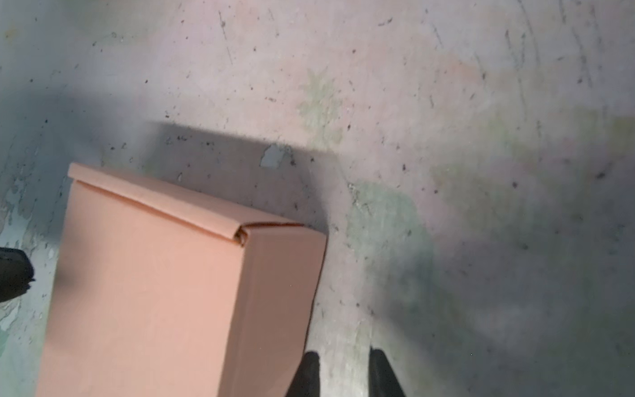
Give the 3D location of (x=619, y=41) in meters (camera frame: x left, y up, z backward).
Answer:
(-0.094, 0.046, -0.087)

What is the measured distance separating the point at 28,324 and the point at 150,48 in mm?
210

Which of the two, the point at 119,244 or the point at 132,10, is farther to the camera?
the point at 132,10

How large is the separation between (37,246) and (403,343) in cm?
26.8

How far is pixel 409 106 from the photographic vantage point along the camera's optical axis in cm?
11.6

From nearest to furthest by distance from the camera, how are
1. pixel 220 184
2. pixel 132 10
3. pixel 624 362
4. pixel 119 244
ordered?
pixel 624 362, pixel 119 244, pixel 220 184, pixel 132 10

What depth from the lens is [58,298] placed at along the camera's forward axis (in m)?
0.14

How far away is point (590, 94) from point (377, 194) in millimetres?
76

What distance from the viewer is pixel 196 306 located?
10.7 cm

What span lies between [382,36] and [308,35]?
0.04 m

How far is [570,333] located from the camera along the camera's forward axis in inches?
3.56

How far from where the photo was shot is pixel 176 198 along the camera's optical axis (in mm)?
116

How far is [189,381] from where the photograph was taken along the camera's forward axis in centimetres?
10.7

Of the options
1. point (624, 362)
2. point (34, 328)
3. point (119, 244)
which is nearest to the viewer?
point (624, 362)

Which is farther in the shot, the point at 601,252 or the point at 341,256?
the point at 341,256

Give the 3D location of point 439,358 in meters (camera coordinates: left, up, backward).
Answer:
(-0.044, -0.054, -0.108)

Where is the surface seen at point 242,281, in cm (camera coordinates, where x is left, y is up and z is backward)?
(2.3, -2.5, -10.0)

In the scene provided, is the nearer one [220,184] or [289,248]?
[289,248]

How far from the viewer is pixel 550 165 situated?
94 millimetres

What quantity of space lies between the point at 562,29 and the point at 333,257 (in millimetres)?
111

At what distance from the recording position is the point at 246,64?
6.06 inches

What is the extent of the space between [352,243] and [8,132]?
0.31 metres

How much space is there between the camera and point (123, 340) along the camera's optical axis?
0.12m
